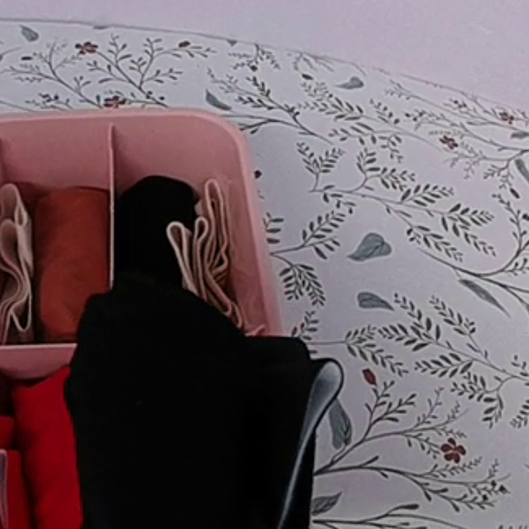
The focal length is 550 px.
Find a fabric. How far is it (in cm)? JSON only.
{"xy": [72, 217], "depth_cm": 26.8}
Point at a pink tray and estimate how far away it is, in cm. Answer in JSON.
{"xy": [57, 148], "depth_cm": 26.2}
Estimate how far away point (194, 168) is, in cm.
27.6
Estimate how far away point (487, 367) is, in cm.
30.1
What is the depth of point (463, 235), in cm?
34.7
